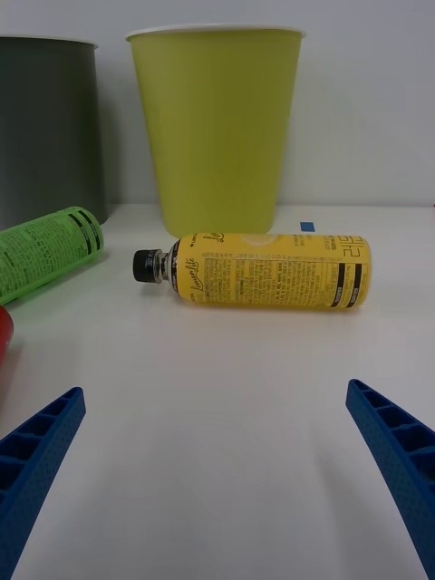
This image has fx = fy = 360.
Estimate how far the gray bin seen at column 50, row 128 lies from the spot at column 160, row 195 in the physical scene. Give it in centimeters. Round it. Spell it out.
fifteen centimetres

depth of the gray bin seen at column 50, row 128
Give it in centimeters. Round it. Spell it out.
forty-two centimetres

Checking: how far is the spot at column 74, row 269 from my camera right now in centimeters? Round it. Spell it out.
forty centimetres

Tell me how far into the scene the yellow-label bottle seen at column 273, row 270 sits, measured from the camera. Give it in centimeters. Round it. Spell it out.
twenty-nine centimetres

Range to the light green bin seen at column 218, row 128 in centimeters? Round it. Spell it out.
thirty-eight centimetres

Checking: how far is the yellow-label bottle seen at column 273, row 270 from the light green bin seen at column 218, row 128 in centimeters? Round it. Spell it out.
nineteen centimetres

